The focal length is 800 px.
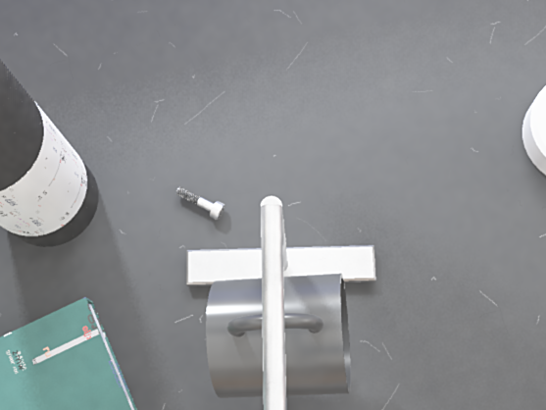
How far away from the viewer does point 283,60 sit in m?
0.743

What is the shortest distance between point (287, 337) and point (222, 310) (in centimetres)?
5.0

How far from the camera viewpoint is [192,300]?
26.88 inches

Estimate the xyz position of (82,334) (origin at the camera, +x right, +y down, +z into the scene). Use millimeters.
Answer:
(-157, 107, 655)

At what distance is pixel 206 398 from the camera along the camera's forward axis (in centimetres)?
65.9

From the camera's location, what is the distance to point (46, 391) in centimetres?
64.3

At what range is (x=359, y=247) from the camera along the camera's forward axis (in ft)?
2.223

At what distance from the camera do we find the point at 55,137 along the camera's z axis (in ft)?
1.944

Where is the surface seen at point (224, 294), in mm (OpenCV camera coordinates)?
(-34, 63, 562)

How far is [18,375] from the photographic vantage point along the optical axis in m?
0.647

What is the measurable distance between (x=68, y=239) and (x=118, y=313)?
0.079 metres

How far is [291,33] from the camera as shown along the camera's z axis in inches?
29.52

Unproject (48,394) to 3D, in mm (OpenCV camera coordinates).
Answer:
(-182, 154, 642)

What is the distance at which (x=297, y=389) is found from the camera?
1.818 ft

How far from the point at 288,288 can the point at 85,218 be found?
0.224 m
